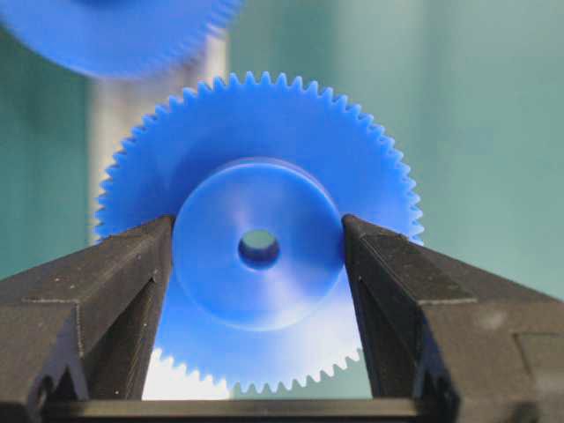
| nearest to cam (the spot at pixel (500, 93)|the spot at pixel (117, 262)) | spot at pixel (117, 262) |
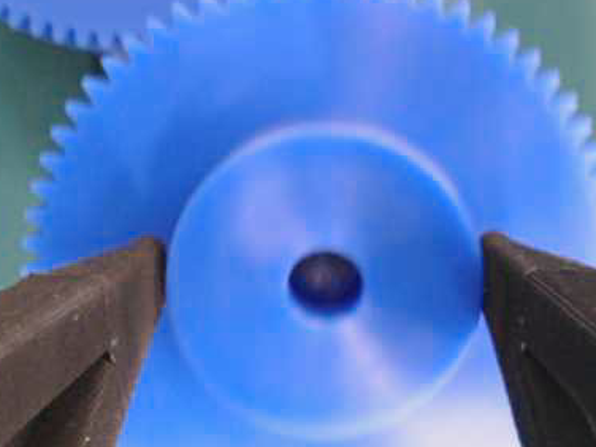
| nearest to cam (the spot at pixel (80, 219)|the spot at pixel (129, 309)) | spot at pixel (129, 309) |
